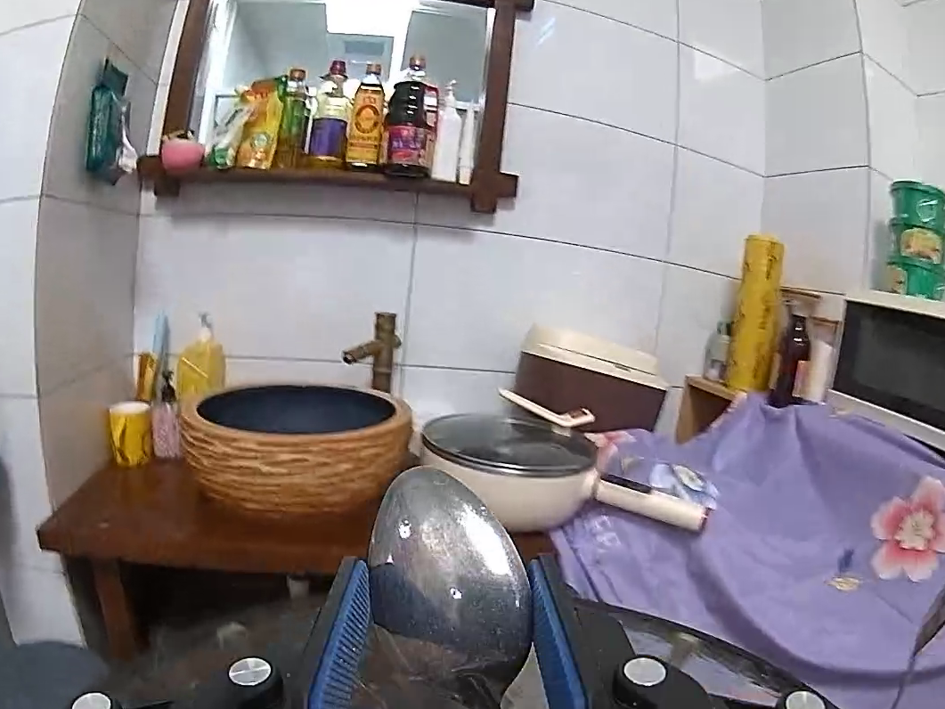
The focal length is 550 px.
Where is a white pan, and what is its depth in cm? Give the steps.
Pixel: (533, 474)
Endpoints: (423, 462), (681, 498)
Size in pixels = √((681 − 423)² + (498 − 462)²) = 260 px
Physical size ≈ 39.3 cm
Distance from the camera = focal length × physical size ÷ size in pixels = 550 × 39.3 ÷ 260 = 83.1 cm
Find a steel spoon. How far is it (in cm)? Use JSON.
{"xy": [449, 574], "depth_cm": 11.1}
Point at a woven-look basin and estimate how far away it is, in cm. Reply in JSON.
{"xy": [271, 450], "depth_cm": 70.7}
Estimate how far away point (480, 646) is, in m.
0.106
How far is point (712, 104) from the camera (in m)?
1.099
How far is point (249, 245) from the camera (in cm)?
102.9
